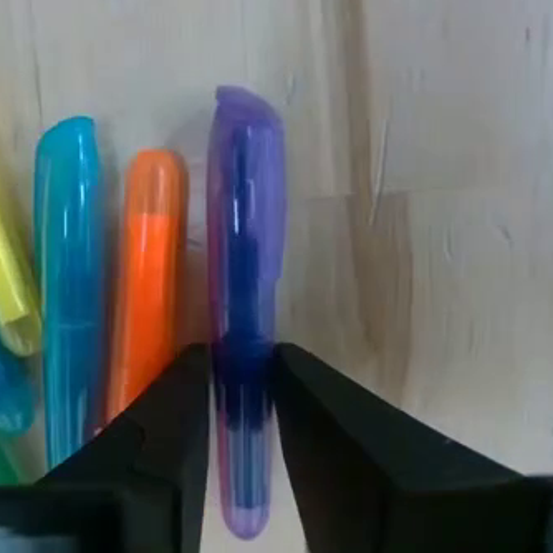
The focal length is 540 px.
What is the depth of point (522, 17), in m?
0.081
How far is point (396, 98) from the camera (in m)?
0.086
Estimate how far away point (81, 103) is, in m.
0.093
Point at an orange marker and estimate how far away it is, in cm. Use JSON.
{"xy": [158, 179], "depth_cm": 9.1}
